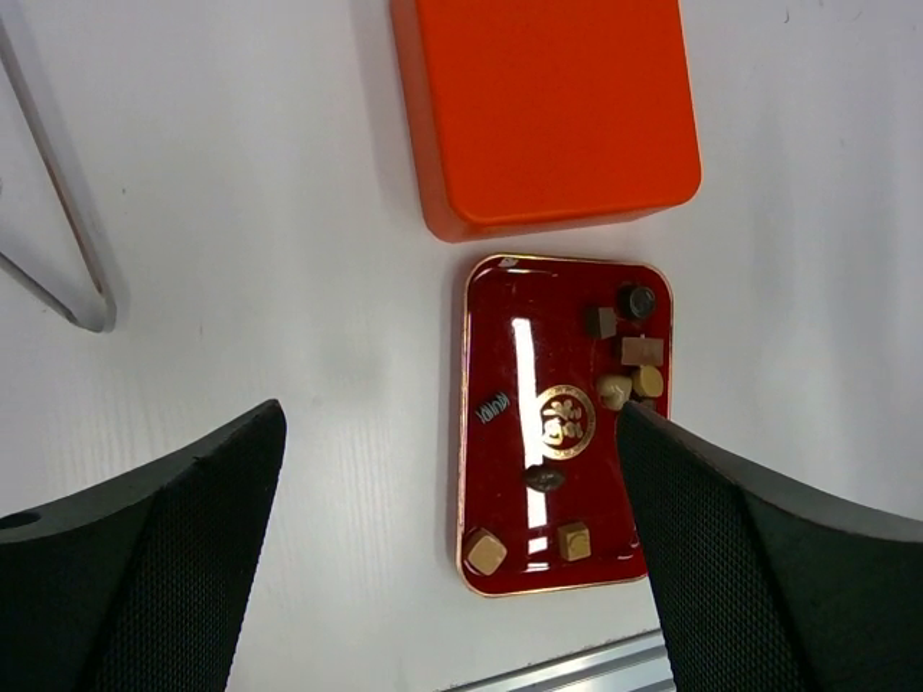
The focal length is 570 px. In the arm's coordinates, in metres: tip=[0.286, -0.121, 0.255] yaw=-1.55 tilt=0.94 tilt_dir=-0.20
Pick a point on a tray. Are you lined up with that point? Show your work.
Tray: pixel (506, 490)
Where the gripper would land if lowered vertically: (351, 388)
Error right in the picture ≈ 0.111 m
Error up in the picture ≈ -0.075 m
Picture right, in the arm's axes = (cos(yaw), sin(yaw)) = (cos(-1.55), sin(-1.55)) = (0.021, -1.000)
Picture up, in the arm's axes = (-sin(yaw), cos(yaw)) = (1.000, 0.021)
Move = error right × picture right + error up × picture up = 0.111 × (0.021, -1.000) + (-0.075) × (1.000, 0.021) = (-0.073, -0.113) m
New position = tip + move = (0.286, -0.121) + (-0.073, -0.113) = (0.213, -0.234) m
Length of the move = √((-0.073)² + (-0.113)²) = 0.135 m
Lined up (within 0.02 m)? 0.135 ≥ 0.02, so no
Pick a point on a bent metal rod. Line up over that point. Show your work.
Bent metal rod: pixel (97, 312)
Where the gripper would land if lowered vertically: (351, 388)
Error right in the picture ≈ -0.151 m
Error up in the picture ≈ 0.047 m
Picture right, in the arm's axes = (cos(yaw), sin(yaw)) = (cos(-1.55), sin(-1.55)) = (0.021, -1.000)
Picture up, in the arm's axes = (-sin(yaw), cos(yaw)) = (1.000, 0.021)
Move = error right × picture right + error up × picture up = -0.151 × (0.021, -1.000) + 0.047 × (1.000, 0.021) = (0.044, 0.152) m
New position = tip + move = (0.286, -0.121) + (0.044, 0.152) = (0.330, 0.031) m
Length of the move = √(0.044² + 0.152²) = 0.158 m
Lined up before moving (within 0.02 m)? 0.158 ≥ 0.02, so no
